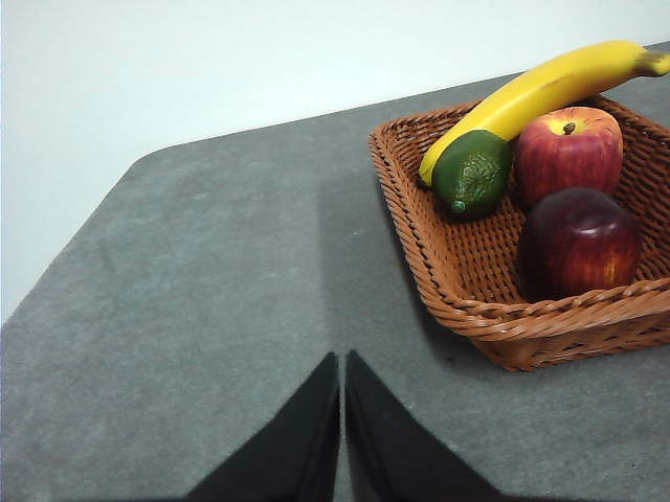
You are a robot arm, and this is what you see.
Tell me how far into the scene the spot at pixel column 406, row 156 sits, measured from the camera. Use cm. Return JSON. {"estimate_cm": 44.0}
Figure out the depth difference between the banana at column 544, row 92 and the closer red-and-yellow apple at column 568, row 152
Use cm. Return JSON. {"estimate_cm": 7.9}
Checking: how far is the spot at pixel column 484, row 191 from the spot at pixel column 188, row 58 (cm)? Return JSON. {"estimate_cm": 48.6}
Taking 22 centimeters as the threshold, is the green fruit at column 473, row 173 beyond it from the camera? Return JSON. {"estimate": true}
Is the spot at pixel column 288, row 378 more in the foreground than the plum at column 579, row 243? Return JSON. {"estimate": false}
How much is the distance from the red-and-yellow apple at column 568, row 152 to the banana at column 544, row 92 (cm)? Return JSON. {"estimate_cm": 10.4}
